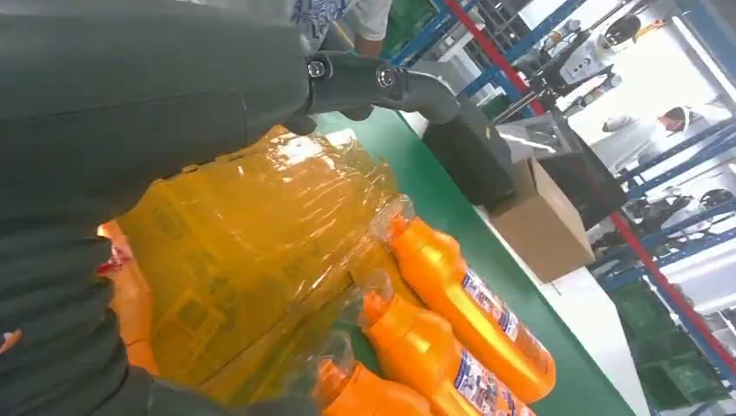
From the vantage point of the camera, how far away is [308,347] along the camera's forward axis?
0.302 m

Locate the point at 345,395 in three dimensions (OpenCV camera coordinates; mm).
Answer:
(-19, 125, 248)

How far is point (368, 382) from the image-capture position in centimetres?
26.1

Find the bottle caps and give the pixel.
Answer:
(394, 221)

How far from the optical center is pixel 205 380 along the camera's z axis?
0.758ft

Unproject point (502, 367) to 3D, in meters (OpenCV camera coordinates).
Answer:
(0.140, 0.169, 0.397)

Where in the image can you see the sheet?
(253, 251)

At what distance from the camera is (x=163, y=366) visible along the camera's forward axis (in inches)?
8.58

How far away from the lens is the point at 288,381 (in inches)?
10.47

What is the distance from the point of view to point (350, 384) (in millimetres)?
253

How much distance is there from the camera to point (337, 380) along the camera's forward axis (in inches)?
9.95

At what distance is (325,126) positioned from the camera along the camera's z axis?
1.718 feet
